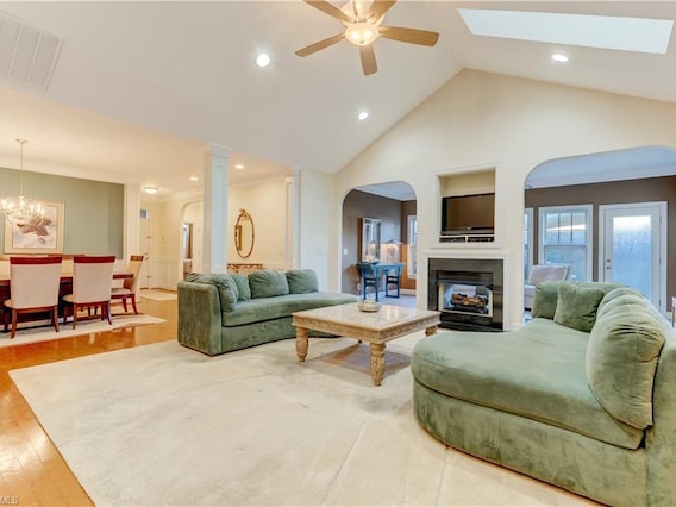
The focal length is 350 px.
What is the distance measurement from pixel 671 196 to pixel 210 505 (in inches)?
333

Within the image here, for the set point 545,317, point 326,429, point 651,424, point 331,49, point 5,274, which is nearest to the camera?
point 651,424

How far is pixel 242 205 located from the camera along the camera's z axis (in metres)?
8.21

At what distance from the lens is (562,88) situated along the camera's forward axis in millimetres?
4490

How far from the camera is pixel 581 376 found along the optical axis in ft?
5.97

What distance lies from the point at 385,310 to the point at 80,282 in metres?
4.17

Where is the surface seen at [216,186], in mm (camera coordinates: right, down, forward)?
(-1810, -1001, 5340)

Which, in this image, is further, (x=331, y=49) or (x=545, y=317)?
(x=331, y=49)

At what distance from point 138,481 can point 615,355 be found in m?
2.32

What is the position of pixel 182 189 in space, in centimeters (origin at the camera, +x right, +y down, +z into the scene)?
(-384, -158, 891)

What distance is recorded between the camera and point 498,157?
5.04 m

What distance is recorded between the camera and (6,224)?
20.7 feet

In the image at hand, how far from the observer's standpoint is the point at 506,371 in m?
1.88

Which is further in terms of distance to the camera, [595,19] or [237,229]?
[237,229]

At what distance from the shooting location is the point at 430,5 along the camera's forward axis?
151 inches

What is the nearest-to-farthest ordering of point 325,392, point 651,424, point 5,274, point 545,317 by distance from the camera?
1. point 651,424
2. point 325,392
3. point 545,317
4. point 5,274

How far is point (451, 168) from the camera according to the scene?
549cm

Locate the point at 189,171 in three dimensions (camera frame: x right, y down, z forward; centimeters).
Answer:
(-286, -158, 697)

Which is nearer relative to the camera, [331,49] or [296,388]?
[296,388]

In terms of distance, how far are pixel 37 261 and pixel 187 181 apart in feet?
12.3

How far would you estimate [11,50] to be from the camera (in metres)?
3.30

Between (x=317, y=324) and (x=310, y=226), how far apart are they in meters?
3.58

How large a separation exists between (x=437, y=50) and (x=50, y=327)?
258 inches
